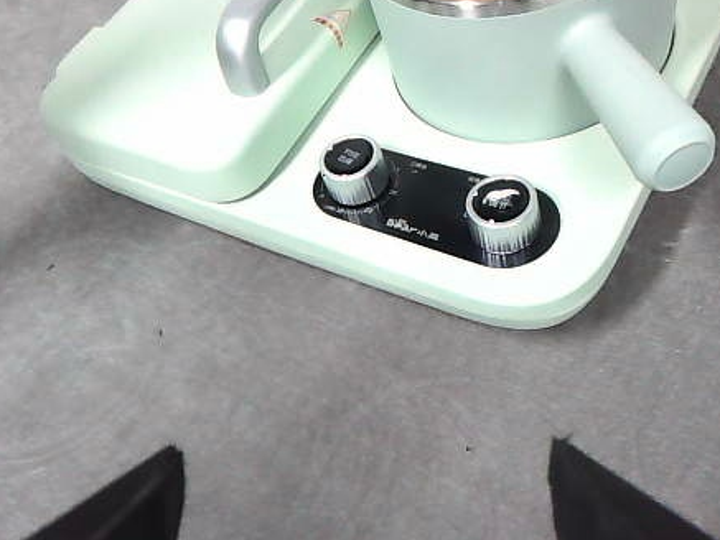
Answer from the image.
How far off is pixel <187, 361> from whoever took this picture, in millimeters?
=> 425 millimeters, roughly.
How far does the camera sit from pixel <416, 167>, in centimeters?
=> Depth: 38.6 centimeters.
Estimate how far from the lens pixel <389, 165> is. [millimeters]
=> The depth is 390 millimeters.
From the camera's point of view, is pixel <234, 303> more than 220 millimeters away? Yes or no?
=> Yes
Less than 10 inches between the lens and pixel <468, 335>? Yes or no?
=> No
